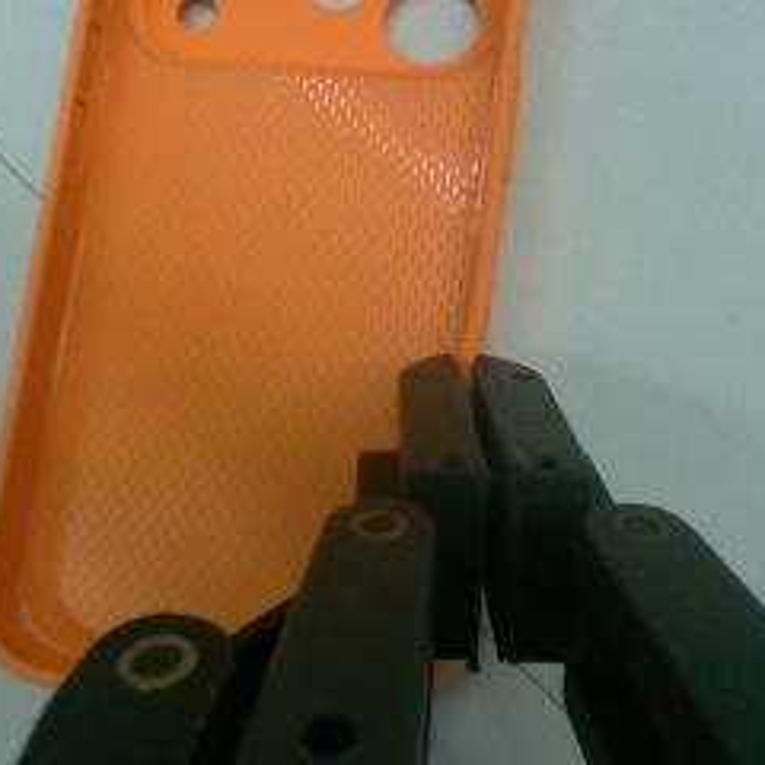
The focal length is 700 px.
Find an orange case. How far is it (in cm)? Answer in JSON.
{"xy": [262, 262], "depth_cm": 10.3}
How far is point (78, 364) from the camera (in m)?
0.104
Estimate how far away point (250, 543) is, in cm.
9.7
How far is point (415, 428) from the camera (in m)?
0.082
